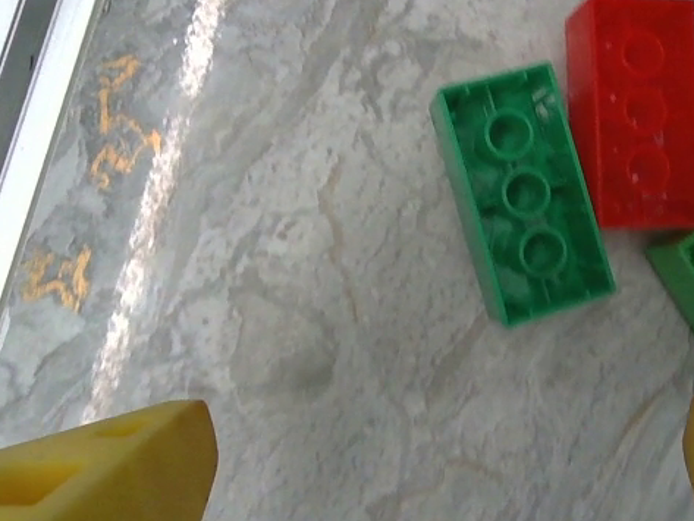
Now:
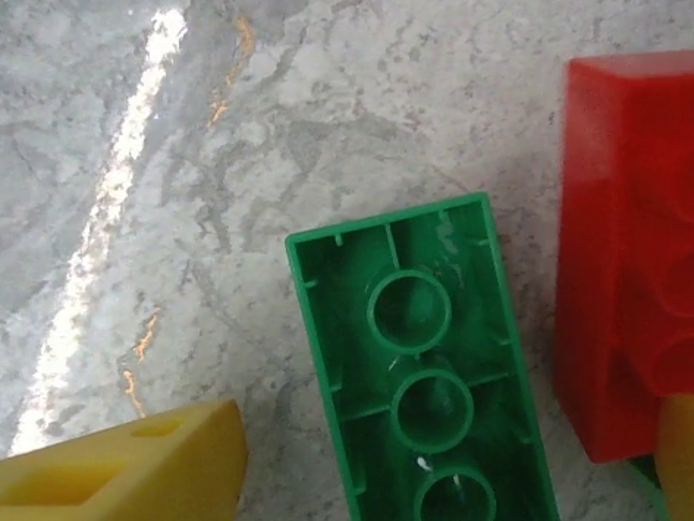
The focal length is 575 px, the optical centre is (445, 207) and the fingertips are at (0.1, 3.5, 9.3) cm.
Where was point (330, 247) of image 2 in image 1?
[459, 100]
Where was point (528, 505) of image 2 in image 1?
[584, 254]
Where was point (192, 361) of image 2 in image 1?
[363, 192]
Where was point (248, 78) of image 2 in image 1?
[388, 14]
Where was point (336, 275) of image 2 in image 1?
[460, 122]
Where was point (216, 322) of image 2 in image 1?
[376, 167]
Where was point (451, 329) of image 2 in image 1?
[534, 144]
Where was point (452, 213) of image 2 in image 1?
[530, 75]
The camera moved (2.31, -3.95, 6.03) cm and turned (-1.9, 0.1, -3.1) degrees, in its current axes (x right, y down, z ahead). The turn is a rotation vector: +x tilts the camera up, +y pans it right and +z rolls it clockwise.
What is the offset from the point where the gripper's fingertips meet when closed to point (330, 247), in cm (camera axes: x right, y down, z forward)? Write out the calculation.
Match in image 1: (459, 100)
Lens distortion: small
Corrected for the turn = (459, 100) rotated by (1.9, -0.1, 3.1) degrees = (464, 81)
Parallax in y = 81 - 247 = -166 px
Pixels from centre = 81 - 207 = -126 px
Depth = (focal length * move down - pixels from centre * move ahead) / parallax = (575 * (-3.95) - (-126) * 6.03) / (-166) = (-2271.25 - (-759.78)) / (-166) = -1511.47 / (-166) = 9.1 cm
Right of the camera = (x - centre x) * depth / focal length = (330 - 445) * 9.1 / 575 = -1.8 cm
Down from the camera = (y - centre y) * depth / focal length = (247 - 207) * 9.1 / 575 = 0.6 cm
Offset = (right, down, depth) - fingertips = (-1.8, 0.6, 9.1) - (0.1, 3.5, 9.3) = (-1.9, -2.9, -0.2) cm
Between the fingers? no
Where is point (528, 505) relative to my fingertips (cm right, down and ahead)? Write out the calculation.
Match in image 1: (584, 254)
Lens distortion: small
Corrected for the turn = (584, 254) rotated by (1.9, -0.1, 3.1) degrees = (580, 242)
Parallax in y = 242 - 505 = -263 px
Pixels from centre = 242 - 207 = 35 px
Depth = (focal length * move down - pixels from centre * move ahead) / parallax = (575 * (-3.95) - 35 * 6.03) / (-263) = (-2271.25 - 211.05) / (-263) = -2482.3 / (-263) = 9.4 cm
Right of the camera = (x - centre x) * depth / focal length = (528 - 445) * 9.4 / 575 = 1.4 cm
Down from the camera = (y - centre y) * depth / focal length = (505 - 207) * 9.4 / 575 = 4.9 cm
Offset = (right, down, depth) - fingertips = (1.4, 4.9, 9.4) - (0.1, 3.5, 9.3) = (1.3, 1.4, 0.1) cm
Between the fingers? maybe
